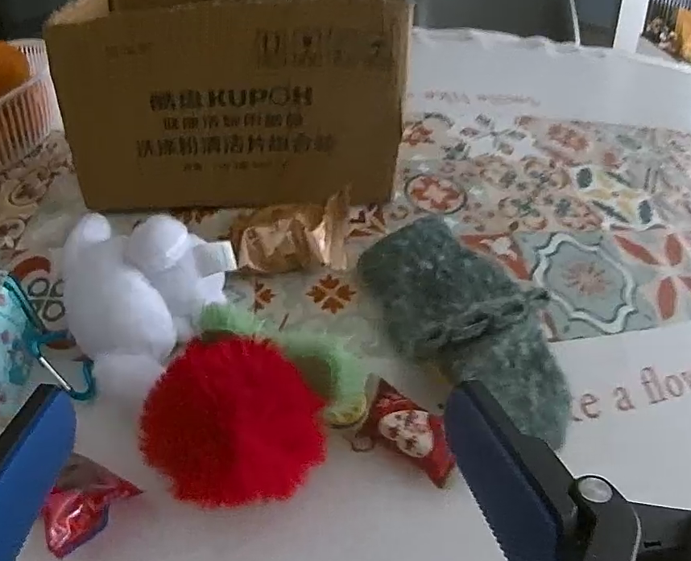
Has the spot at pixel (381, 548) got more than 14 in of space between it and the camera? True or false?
false
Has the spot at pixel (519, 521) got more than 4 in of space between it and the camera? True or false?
false
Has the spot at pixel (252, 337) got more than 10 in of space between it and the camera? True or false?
false
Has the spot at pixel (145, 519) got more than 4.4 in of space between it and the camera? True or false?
true
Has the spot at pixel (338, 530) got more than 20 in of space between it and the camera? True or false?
false
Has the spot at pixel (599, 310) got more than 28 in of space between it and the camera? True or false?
false
